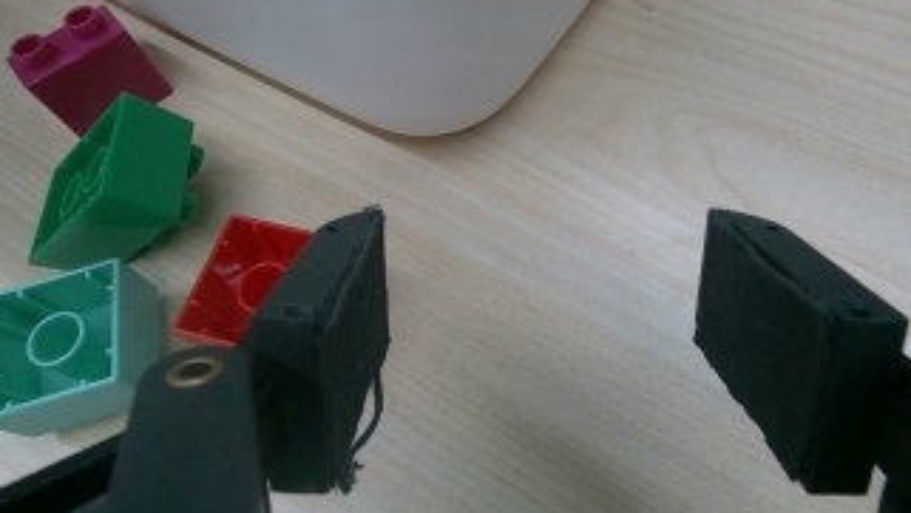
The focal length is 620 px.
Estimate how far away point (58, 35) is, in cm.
18.0
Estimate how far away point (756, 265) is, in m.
0.085
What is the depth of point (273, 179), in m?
0.185
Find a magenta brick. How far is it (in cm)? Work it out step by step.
Pixel: (78, 63)
Endpoints: (45, 104), (131, 38)
Apparent size = sqrt((131 - 45)^2 + (104 - 38)^2) = 108 px
Real size: about 3.1 cm
Depth = focal length * real size / apparent size = 620 * 3.1 / 108 = 17.8 cm
